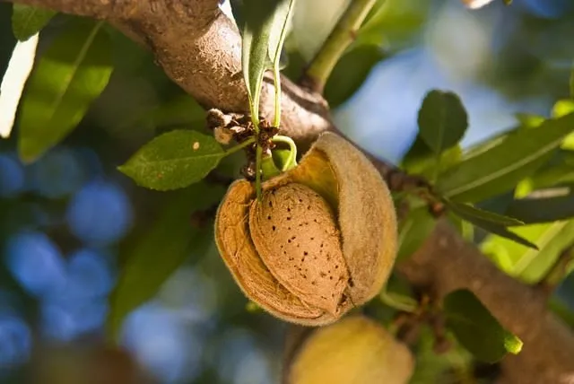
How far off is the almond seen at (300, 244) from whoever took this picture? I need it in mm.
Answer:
286 mm.
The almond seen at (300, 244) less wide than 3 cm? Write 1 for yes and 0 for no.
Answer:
1
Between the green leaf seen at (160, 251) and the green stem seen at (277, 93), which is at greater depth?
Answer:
The green leaf.
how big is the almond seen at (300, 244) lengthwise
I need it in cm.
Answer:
3.1 cm.
